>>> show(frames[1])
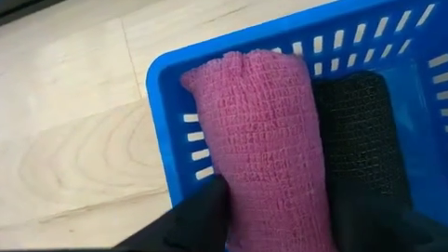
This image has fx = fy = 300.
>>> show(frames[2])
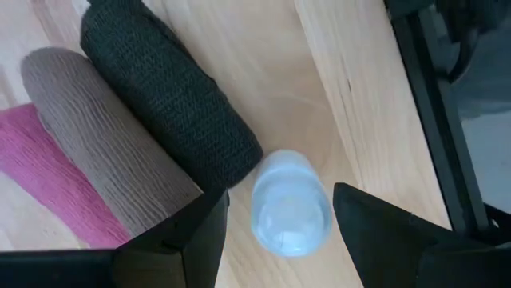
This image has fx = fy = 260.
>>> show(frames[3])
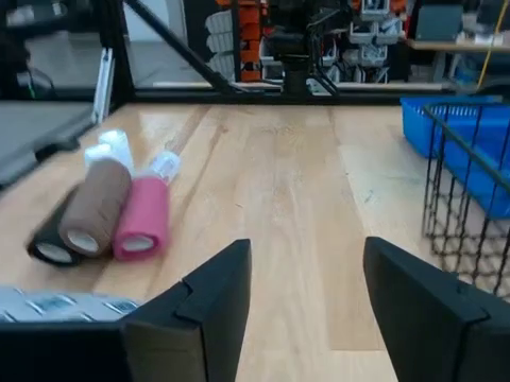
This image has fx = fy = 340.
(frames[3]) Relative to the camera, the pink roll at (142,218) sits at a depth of 31 centimeters.
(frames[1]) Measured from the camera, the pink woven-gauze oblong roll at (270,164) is 9 centimeters away.
